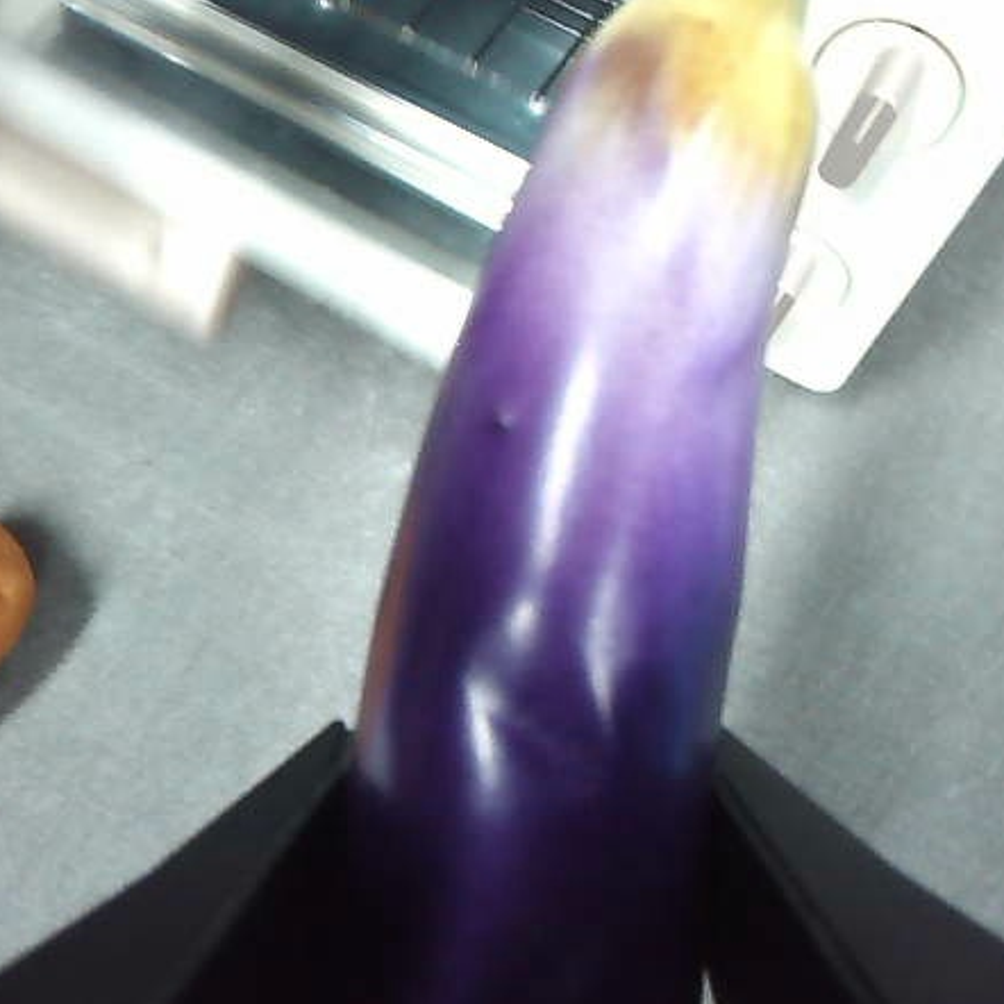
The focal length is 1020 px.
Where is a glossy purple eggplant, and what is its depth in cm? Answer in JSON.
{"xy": [584, 532], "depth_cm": 8.3}
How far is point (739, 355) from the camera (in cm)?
8.9
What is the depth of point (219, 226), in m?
0.25
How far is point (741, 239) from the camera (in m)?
0.09
